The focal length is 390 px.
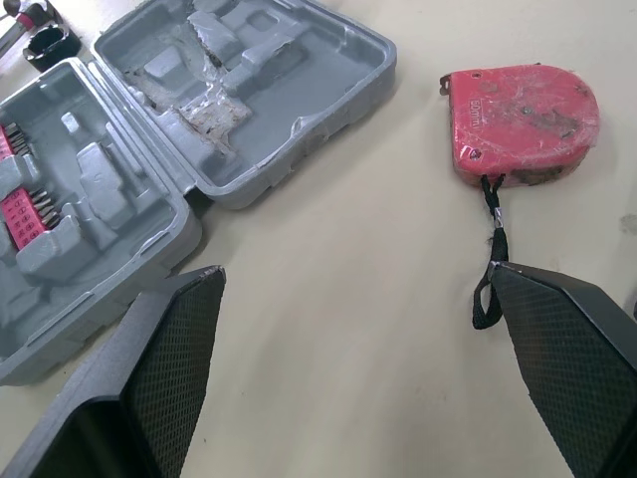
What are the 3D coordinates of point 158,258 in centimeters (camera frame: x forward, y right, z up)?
(17.7, -7.4, -0.9)

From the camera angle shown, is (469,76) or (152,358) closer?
(152,358)

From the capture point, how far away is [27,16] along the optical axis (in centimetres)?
35.4

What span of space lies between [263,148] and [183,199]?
5.4 cm

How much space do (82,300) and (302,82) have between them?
6.56 inches

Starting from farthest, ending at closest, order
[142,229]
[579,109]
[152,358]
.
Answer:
[142,229] > [579,109] > [152,358]

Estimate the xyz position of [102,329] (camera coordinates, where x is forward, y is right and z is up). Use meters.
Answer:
(0.184, -0.104, -0.043)

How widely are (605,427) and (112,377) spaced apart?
0.255 ft

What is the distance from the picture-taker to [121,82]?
24.9cm

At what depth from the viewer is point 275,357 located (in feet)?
0.53

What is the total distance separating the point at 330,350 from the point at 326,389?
0.050 ft

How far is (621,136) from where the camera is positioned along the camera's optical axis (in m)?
0.17

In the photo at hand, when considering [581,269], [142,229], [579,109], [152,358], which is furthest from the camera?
[142,229]

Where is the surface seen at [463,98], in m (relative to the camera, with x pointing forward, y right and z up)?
(0.187, 0.068, 0.067)

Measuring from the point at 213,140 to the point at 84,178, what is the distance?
7.6cm

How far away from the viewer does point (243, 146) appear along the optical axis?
218 millimetres

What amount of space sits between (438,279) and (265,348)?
78mm

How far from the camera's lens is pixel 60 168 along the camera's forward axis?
0.805ft

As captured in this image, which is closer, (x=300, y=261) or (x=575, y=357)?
(x=575, y=357)

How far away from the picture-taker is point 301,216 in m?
0.19

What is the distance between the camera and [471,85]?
0.19 meters

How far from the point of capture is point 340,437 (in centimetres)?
14.2

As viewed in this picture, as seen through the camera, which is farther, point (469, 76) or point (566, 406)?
point (469, 76)
